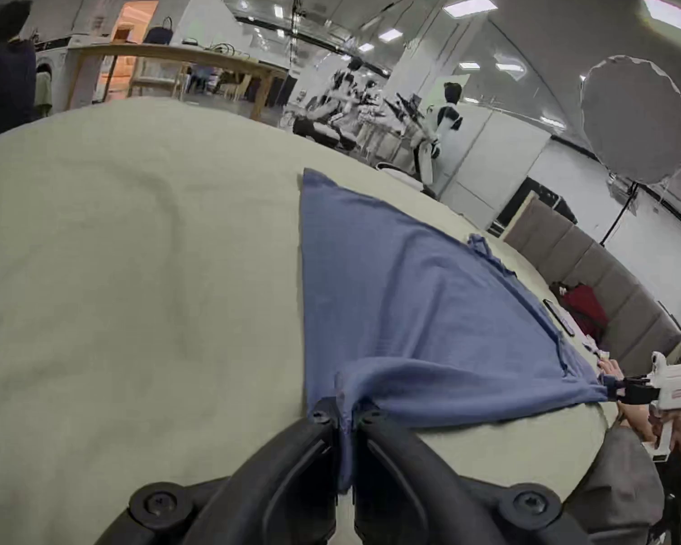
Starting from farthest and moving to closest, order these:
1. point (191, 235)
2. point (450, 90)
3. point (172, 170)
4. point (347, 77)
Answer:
point (347, 77) > point (450, 90) > point (172, 170) > point (191, 235)

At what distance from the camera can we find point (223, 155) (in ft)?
1.279

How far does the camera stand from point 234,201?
0.882ft

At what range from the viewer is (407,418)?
0.441ft

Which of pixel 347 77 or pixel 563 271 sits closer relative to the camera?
pixel 563 271

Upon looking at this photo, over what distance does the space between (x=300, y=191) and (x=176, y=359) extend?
12.67 inches

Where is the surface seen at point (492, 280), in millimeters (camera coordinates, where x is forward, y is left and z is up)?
(475, -317, -12)

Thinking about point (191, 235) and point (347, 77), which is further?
point (347, 77)

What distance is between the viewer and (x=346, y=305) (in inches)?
7.65

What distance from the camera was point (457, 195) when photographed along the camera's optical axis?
10.416 ft

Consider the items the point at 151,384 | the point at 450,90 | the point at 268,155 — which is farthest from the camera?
the point at 450,90

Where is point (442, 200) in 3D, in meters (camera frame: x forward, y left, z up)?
(3.400, -1.453, 1.041)

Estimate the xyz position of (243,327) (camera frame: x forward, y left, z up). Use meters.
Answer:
(0.145, 0.059, -0.033)

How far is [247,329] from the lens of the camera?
146 mm

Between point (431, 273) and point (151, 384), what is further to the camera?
point (431, 273)

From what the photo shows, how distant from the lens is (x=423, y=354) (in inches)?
7.52

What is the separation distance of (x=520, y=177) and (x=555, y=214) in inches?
70.43

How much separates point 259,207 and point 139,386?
23.1 centimetres

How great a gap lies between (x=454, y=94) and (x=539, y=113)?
24.024 feet

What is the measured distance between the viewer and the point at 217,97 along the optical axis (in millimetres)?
4887

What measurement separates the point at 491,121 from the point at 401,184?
2988mm

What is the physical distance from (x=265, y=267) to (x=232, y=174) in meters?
0.219

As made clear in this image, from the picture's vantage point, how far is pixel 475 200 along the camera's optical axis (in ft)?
9.544
